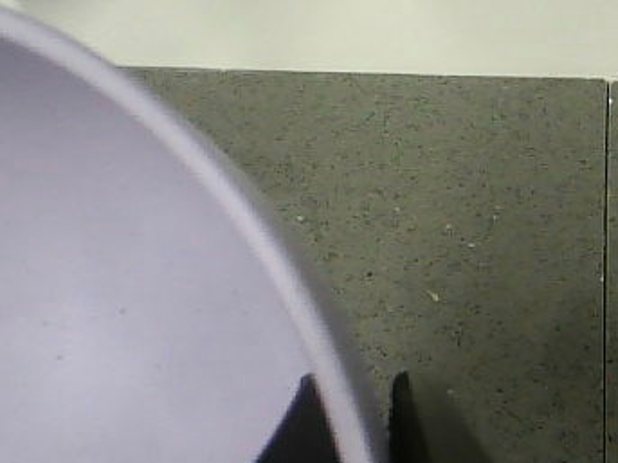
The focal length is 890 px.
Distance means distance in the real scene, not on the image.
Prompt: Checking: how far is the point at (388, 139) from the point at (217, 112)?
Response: Around 5.0 inches

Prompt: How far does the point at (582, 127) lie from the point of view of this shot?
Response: Around 21.8 inches

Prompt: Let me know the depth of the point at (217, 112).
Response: Around 24.6 inches

